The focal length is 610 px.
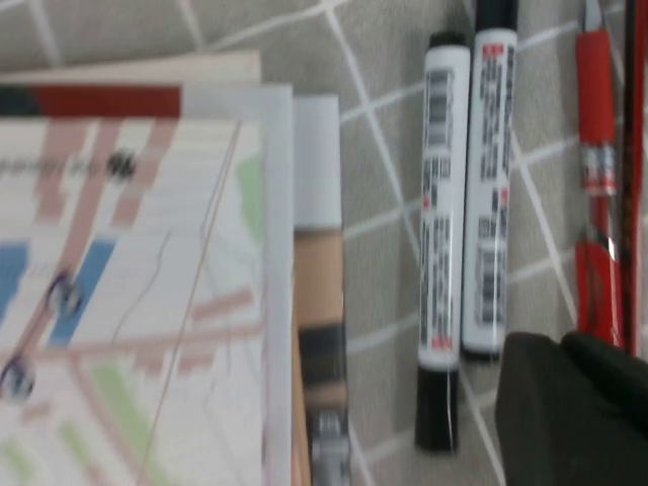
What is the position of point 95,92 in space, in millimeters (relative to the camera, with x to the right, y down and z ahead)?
(-72, -52, 200)

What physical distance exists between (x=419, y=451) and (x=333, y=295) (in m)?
0.07

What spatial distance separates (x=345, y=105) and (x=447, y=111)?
36 mm

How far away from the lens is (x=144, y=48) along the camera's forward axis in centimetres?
21.8

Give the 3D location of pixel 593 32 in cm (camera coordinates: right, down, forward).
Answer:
(10.0, -7.9, 22.3)

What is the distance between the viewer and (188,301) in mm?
192

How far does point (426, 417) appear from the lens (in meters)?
0.22

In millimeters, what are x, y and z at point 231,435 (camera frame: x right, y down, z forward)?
(-27, 58, 195)

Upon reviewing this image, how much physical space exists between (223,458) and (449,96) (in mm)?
143

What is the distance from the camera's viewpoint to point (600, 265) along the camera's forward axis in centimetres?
22.5

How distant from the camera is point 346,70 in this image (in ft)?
0.74

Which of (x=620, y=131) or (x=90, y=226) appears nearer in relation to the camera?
(x=90, y=226)

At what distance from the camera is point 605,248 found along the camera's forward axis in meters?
0.22

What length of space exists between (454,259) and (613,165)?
0.07m

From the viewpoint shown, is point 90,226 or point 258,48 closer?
point 90,226

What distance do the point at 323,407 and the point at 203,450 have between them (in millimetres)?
50

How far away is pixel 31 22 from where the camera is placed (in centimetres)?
21.6

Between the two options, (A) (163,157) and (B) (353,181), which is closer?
(A) (163,157)

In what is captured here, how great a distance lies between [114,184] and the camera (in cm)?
18.9

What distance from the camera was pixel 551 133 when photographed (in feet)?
0.76

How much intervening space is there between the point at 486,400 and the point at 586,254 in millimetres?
66
